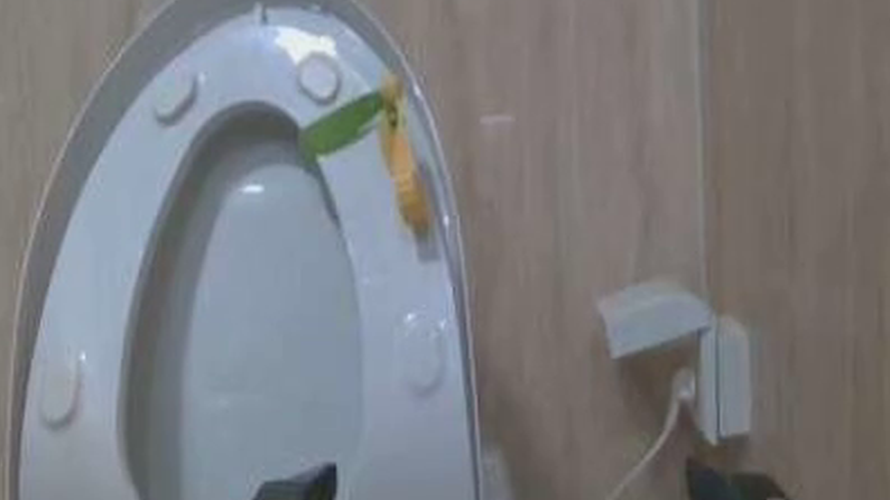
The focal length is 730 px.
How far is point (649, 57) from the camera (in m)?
0.937
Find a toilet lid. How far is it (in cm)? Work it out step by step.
Pixel: (238, 317)
Endpoints: (17, 331), (464, 294)
Apparent size = √((464 − 17)² + (331 − 294)²) = 449 px
Real size ≈ 36.9 cm
Depth = focal length × real size ÷ apparent size = 730 × 36.9 ÷ 449 = 60.0 cm
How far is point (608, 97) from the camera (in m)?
0.940
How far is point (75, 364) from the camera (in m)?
0.588
